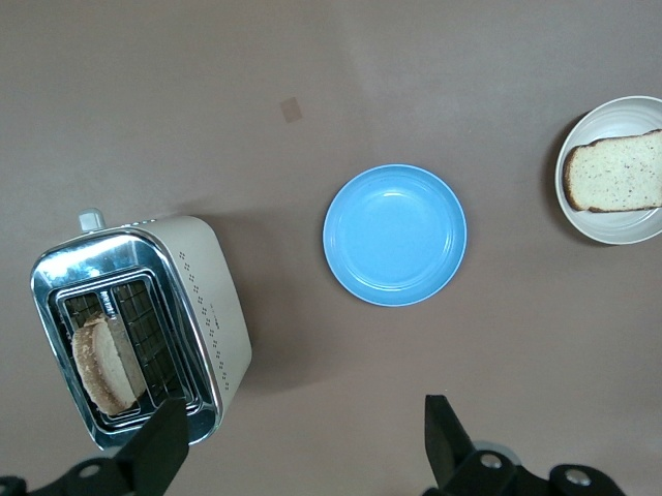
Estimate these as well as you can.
Operator: Does the toaster seen at [155, 276] need moving right or left to be centred horizontally in the frame?
Robot: Right
Operator: If the robot picked up the toaster seen at [155, 276], which horizontal direction would it need to carry it to reach the blue plate seen at [394, 224]?
Robot: Right
Operator: Would the gripper's fingertips stop short of the toaster seen at [155, 276] on a forward move of 100 mm?
Robot: Yes
